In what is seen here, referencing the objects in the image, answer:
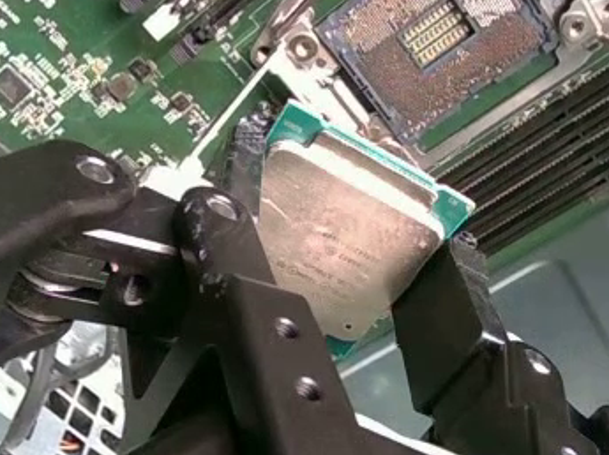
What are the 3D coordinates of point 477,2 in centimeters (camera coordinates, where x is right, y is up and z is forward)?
(5.3, 6.8, 21.6)

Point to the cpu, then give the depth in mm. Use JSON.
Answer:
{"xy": [341, 242], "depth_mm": 148}

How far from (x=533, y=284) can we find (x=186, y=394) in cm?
18.6

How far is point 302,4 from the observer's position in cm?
21.3

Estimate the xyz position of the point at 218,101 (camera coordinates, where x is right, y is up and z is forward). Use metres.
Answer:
(-0.029, 0.042, 0.235)

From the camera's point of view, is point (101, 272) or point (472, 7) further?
point (472, 7)

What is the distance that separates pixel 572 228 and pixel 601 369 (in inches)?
2.62

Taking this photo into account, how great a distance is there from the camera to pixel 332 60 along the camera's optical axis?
0.225 meters

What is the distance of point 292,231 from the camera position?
0.486ft

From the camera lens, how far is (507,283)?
26.2 cm

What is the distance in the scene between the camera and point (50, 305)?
107 mm

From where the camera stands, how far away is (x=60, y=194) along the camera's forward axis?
0.098 m

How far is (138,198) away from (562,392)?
7.5 cm

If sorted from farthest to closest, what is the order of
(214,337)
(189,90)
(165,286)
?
1. (189,90)
2. (165,286)
3. (214,337)

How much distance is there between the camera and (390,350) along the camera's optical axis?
27.8 cm

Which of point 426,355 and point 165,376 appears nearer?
point 165,376

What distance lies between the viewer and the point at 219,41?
22.4 cm

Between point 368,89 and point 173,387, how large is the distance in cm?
15.2
